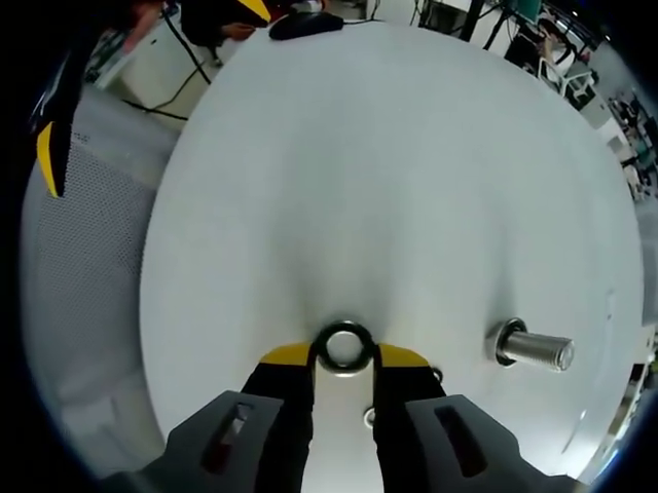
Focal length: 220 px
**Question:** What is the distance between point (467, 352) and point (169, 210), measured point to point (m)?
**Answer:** 0.254

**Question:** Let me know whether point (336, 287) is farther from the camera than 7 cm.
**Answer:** Yes.

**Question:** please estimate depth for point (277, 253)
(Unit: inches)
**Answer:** 5.2

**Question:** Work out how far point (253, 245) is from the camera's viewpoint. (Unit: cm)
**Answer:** 13.4

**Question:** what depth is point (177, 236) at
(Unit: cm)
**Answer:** 13.8

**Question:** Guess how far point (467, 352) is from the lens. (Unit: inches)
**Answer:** 4.6

